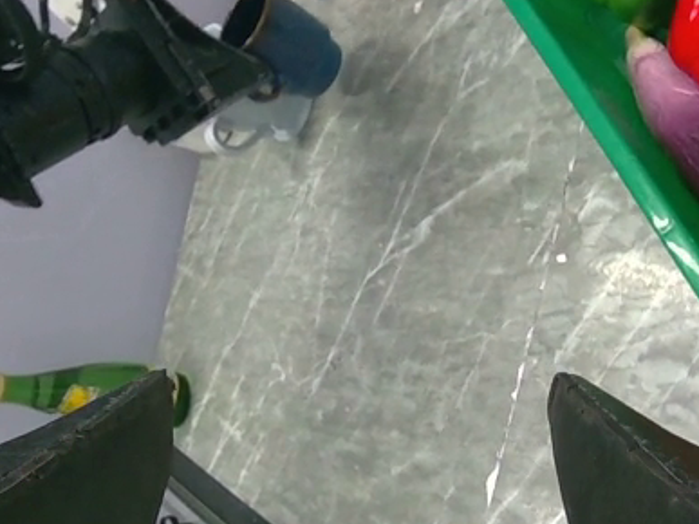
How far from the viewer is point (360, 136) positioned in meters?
0.586

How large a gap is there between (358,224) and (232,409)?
225mm

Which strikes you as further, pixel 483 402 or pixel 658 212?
pixel 483 402

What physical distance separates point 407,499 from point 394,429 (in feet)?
0.159

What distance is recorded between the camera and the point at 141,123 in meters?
0.483

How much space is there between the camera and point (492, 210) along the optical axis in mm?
458

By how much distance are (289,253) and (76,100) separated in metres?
0.256

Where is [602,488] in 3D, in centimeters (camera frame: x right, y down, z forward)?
(4.0, 3.5, 10.7)

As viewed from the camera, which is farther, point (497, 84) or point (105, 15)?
point (497, 84)

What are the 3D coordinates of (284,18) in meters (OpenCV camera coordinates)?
(-0.047, -0.177, 0.532)

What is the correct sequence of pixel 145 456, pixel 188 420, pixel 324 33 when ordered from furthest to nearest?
pixel 188 420 → pixel 324 33 → pixel 145 456

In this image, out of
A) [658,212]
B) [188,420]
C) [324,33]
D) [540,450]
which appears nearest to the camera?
[658,212]

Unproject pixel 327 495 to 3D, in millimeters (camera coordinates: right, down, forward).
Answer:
(-16, 178, 532)

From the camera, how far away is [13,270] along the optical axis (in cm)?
74.8

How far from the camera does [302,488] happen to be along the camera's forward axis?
556 mm

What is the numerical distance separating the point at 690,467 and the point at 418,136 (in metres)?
0.457

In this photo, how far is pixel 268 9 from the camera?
20.59 inches

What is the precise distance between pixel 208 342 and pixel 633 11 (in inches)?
20.05

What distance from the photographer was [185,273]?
31.29 inches

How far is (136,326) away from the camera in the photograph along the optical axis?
0.830 meters

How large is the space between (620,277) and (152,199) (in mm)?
587

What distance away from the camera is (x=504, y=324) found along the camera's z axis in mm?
431

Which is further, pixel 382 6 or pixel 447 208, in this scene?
pixel 382 6
